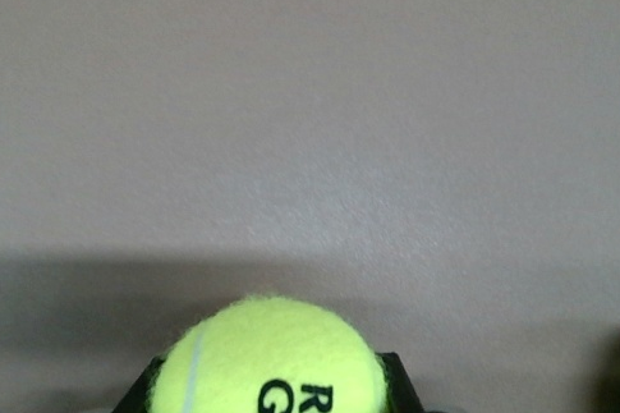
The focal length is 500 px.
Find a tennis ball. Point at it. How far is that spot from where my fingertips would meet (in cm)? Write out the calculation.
Where the fingertips would meet: pixel (277, 380), depth ≈ 16.4 cm
Tennis ball: pixel (269, 403), depth ≈ 11.5 cm
Ahead = object depth - fingertip depth = 11.5 - 16.4 = -4.9 cm
Right of the fingertips ≈ 0.1 cm
Down from the fingertips ≈ -1.2 cm
Straight-line distance = √(ahead² + right² + down²) = √((-4.9)² + 0.1² + (-1.2)²) = 5.0 cm
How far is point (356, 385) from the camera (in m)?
0.121
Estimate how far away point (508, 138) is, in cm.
18.8
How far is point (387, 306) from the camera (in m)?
0.174
